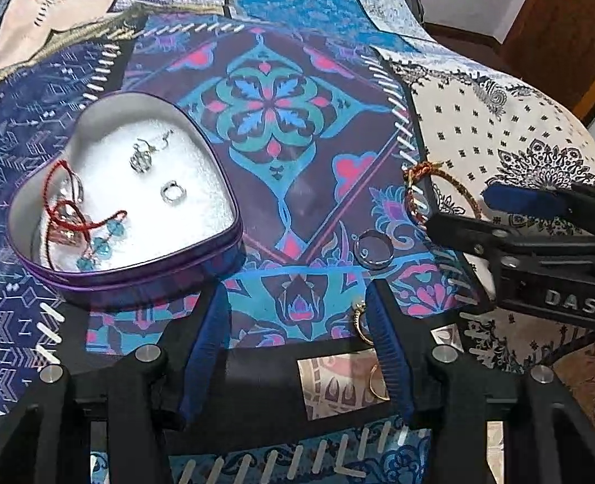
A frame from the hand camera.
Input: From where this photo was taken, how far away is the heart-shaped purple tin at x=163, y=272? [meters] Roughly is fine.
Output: about 0.12 m
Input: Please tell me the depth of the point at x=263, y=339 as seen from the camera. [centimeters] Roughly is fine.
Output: about 13 cm
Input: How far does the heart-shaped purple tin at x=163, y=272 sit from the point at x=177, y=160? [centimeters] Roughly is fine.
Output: about 5 cm
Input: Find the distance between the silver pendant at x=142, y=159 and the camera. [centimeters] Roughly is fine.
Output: about 14 cm
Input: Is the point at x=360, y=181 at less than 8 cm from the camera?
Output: no
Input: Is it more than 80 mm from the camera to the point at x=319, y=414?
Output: yes
